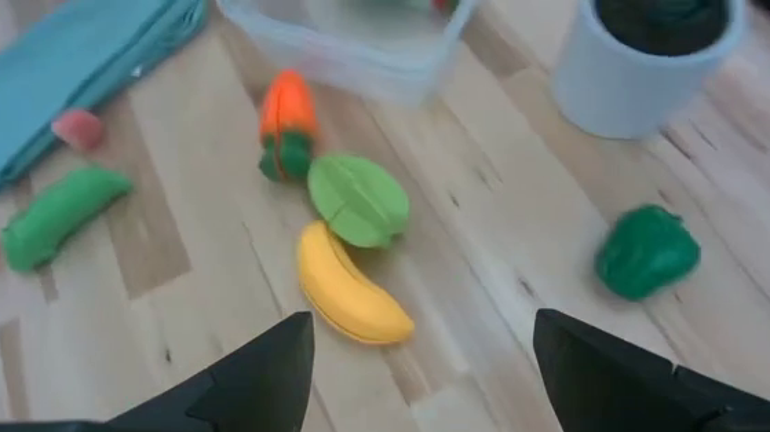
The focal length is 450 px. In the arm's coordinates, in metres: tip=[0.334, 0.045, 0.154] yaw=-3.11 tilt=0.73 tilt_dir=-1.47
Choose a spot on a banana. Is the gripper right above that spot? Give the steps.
Banana: pixel (356, 304)
Going straight down, the gripper lands at: (418, 383)
Gap right in the picture ≈ -0.036 m
Gap up in the picture ≈ 0.042 m
Picture right, in the arm's axes = (cos(yaw), sin(yaw)) = (cos(-3.11), sin(-3.11)) = (-1.000, -0.032)
Picture up, in the arm's axes = (-sin(yaw), cos(yaw)) = (0.032, -1.000)
Move = gap right · picture right + gap up · picture up = -0.036 · (-1.000, -0.032) + 0.042 · (0.032, -1.000) = (0.037, -0.041) m
Target = tip + move = (0.334, 0.045) + (0.037, -0.041) = (0.371, 0.004) m
Distance to move = √(0.037² + (-0.041)²) = 0.055 m
Lined up (within 0.02 m)? 0.055 ≥ 0.02, so no
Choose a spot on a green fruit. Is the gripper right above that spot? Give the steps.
Green fruit: pixel (358, 197)
Going straight down, the gripper lands at: (418, 383)
Gap right in the picture ≈ -0.035 m
Gap up in the picture ≈ 0.108 m
Picture right, in the arm's axes = (cos(yaw), sin(yaw)) = (cos(-3.11), sin(-3.11)) = (-1.000, -0.032)
Picture up, in the arm's axes = (-sin(yaw), cos(yaw)) = (0.032, -1.000)
Move = gap right · picture right + gap up · picture up = -0.035 · (-1.000, -0.032) + 0.108 · (0.032, -1.000) = (0.038, -0.107) m
Target = tip + move = (0.334, 0.045) + (0.038, -0.107) = (0.372, -0.062) m
Distance to move = √(0.038² + (-0.107)²) = 0.114 m
Lined up (within 0.02 m)? 0.114 ≥ 0.02, so no
